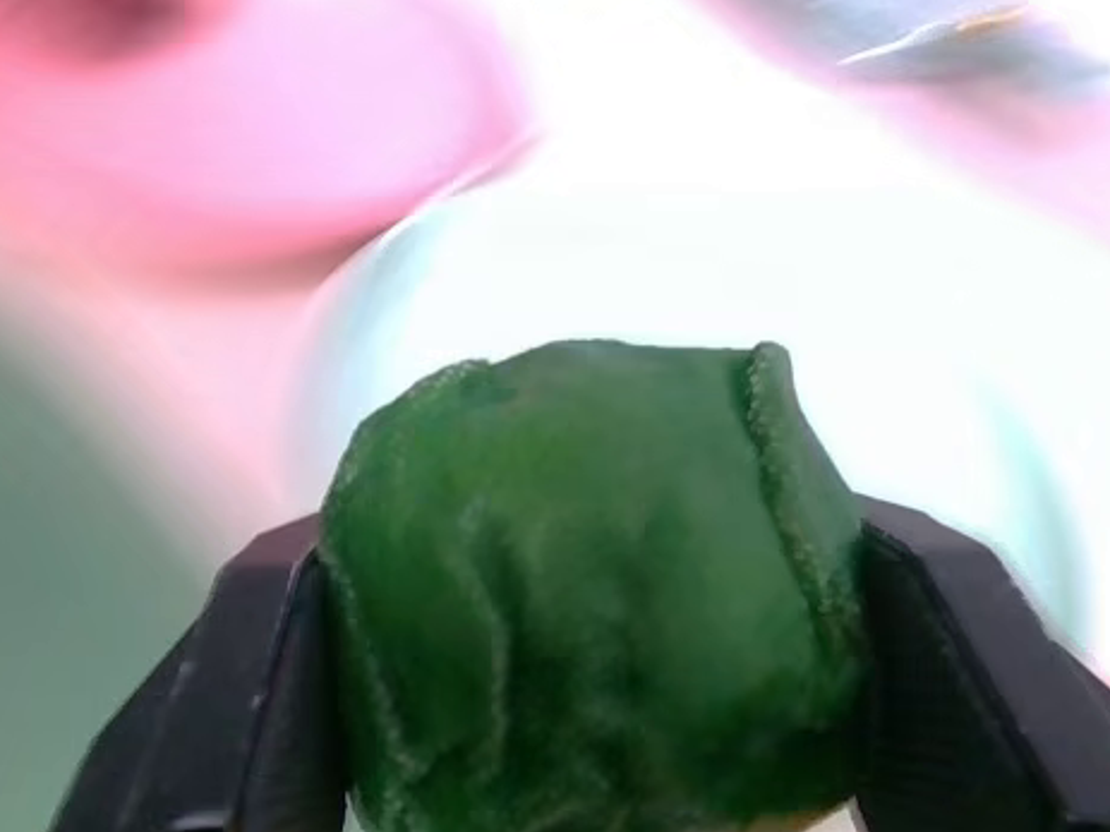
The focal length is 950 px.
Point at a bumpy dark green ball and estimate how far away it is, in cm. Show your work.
Pixel: (590, 543)
Endpoints: (340, 658), (853, 592)
Size in the image = sqrt((853 - 340)**2 + (658 - 592)**2) = 517 px
Physical size ~ 4.1 cm
Depth = focal length * physical size / size in the image = 950 * 4.1 / 517 = 7.5 cm
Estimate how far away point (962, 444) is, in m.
0.25
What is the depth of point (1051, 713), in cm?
6.1
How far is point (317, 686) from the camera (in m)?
0.07
